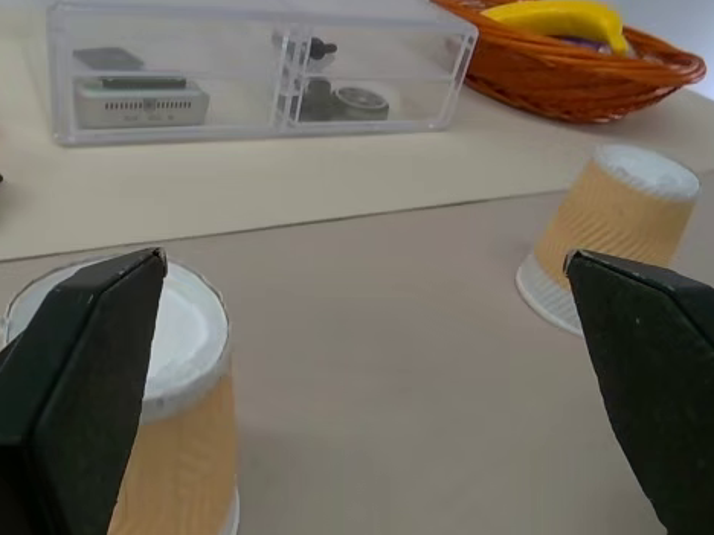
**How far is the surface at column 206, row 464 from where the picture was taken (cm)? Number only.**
15.5

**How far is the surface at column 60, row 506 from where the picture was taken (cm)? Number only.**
6.3

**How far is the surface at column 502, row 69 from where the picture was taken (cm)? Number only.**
57.4

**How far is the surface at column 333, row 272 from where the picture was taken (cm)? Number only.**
31.8

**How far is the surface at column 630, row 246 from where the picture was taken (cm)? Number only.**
29.7

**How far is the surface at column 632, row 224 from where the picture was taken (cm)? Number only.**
29.3

